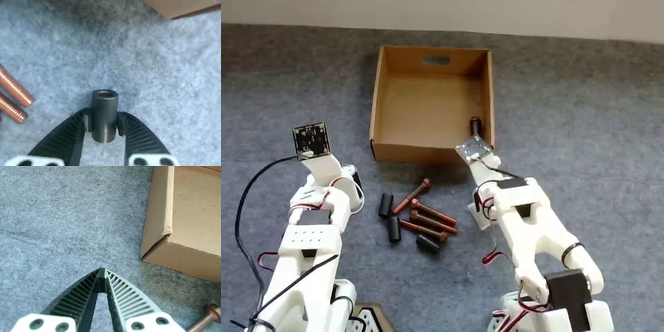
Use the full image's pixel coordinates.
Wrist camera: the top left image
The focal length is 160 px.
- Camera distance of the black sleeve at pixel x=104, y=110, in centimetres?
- Estimated at 10.3cm.
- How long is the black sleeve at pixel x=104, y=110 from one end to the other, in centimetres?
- Roughly 3.8cm.
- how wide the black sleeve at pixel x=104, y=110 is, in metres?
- About 0.018m, judging by the image.
